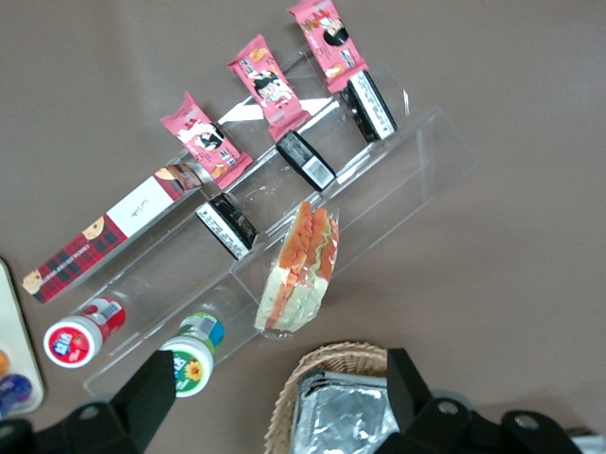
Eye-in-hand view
Can u tell how long the small black packet at (294, 147) is
Report lengths in inches. No need to be exact. Spell it out. three inches
